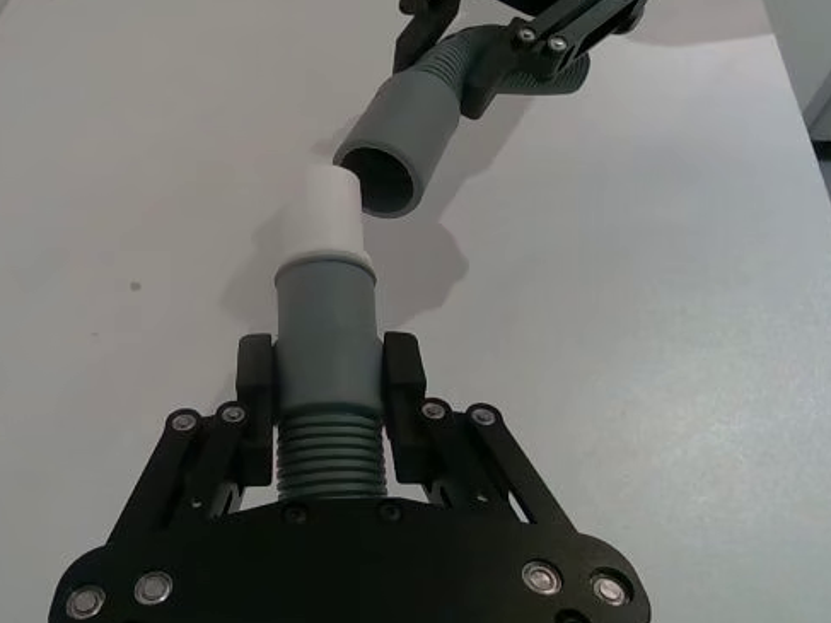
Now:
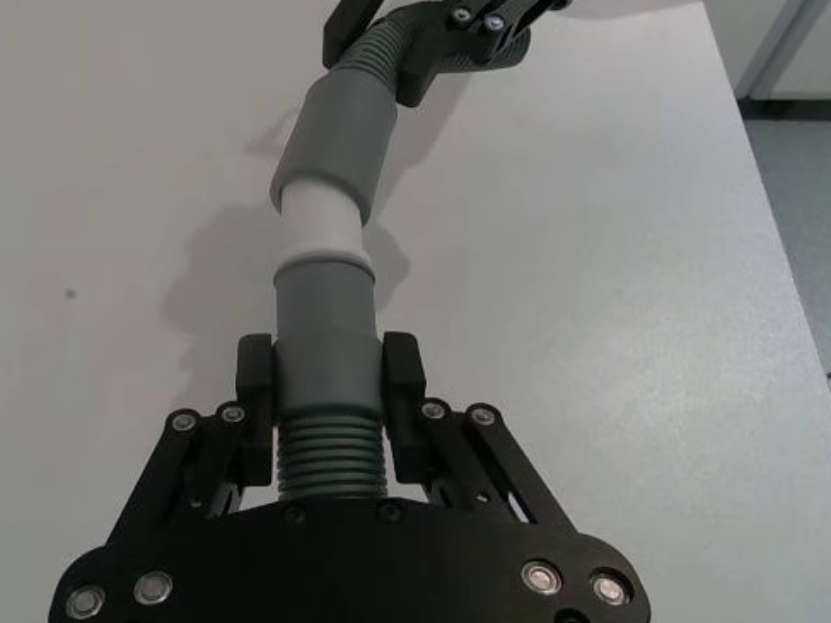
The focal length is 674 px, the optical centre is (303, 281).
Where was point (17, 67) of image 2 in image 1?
[95, 65]
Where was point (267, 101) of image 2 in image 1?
[333, 108]
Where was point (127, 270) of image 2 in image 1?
[192, 259]
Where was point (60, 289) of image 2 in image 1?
[128, 273]
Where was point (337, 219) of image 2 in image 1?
moved
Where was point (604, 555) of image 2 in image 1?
on the gripper
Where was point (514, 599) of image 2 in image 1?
on the gripper
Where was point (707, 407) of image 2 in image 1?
[767, 428]
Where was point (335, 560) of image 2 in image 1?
on the gripper
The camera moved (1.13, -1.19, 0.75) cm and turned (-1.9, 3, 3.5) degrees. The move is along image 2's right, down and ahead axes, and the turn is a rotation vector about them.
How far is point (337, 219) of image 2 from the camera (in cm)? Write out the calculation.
In image 1: it moved, so can't triangulate
Estimated depth ≈ 17.2 cm
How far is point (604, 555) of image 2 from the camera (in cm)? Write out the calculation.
In image 1: it moves with the camera, so can't triangulate
Estimated depth ≈ 10.6 cm
